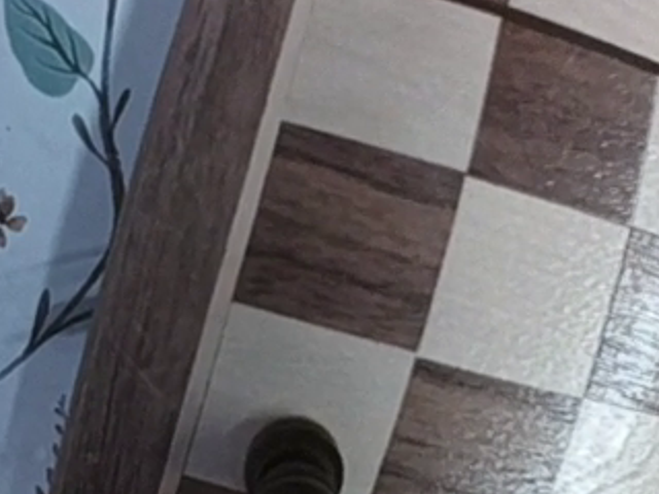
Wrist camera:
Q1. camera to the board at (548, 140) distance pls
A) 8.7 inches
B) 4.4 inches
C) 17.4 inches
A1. B

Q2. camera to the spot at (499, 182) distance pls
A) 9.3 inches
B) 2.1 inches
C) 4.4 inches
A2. C

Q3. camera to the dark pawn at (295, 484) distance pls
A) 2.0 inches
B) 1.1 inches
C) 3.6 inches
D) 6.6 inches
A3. C

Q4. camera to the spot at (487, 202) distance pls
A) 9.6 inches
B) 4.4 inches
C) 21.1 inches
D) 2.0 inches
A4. B

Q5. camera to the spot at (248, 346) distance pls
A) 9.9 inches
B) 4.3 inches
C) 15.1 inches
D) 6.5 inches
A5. B

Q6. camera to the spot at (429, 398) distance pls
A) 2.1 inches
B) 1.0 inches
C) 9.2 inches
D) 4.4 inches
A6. D

